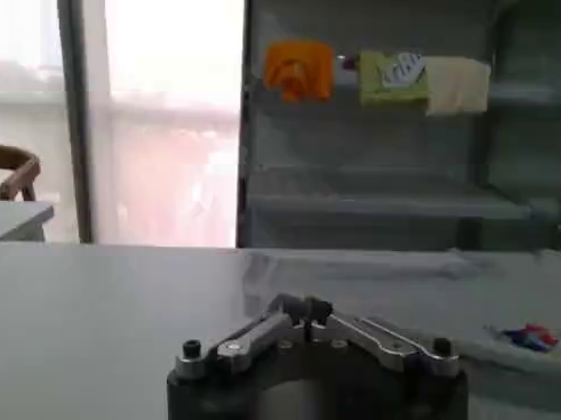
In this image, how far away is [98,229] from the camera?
5.569 ft

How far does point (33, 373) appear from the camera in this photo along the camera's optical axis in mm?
307

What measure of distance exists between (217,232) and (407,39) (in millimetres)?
1093

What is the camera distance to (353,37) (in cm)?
136.1

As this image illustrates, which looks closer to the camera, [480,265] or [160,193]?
[480,265]

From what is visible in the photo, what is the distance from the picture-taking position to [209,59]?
1491 millimetres

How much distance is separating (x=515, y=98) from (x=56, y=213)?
5.955 feet

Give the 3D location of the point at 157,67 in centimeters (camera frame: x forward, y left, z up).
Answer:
(150.0, 49.4, 56.9)

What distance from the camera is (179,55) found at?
1.485 m

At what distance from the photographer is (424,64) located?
1026 mm

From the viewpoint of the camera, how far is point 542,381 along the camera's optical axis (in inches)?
13.17

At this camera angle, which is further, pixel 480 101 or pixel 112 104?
pixel 112 104

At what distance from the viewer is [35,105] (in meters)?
1.528

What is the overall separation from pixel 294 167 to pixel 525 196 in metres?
0.809

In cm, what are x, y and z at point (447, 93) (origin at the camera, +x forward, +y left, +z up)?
(104.2, -46.3, 32.5)

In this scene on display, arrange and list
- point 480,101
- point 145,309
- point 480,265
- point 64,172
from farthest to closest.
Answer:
point 64,172 → point 480,101 → point 480,265 → point 145,309

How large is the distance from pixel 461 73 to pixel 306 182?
0.555m

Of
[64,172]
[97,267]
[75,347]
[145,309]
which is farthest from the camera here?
[64,172]

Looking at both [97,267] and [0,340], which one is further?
[97,267]

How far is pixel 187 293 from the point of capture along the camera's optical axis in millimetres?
437

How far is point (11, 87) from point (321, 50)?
4.260ft

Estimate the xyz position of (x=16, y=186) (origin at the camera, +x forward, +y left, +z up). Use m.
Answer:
(1.148, 0.813, 0.072)

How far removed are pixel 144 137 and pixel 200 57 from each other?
0.404 meters
